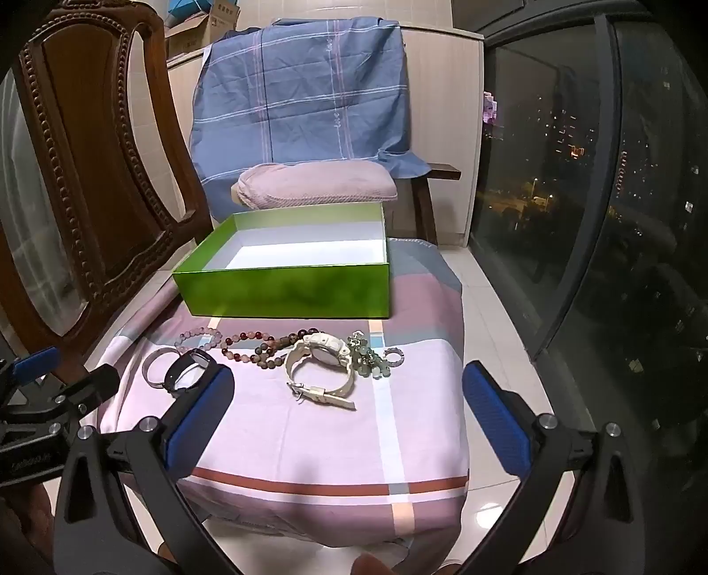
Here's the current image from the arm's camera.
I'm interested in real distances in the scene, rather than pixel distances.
| measured distance pixel (248, 319) to pixel (430, 400) | 9.4 inches |
| pixel (509, 286) camera range | 37.4 inches |
| pixel (519, 315) camera range | 34.0 inches |
| nearer the camera, pixel (534, 295) or pixel (288, 433) | pixel (288, 433) |
| farther from viewpoint pixel (248, 319) vs pixel (430, 400) | pixel (248, 319) |
| pixel (222, 110) depth value | 35.5 inches |
| est. distance pixel (519, 315) to pixel (509, 286) | 5.4 inches |
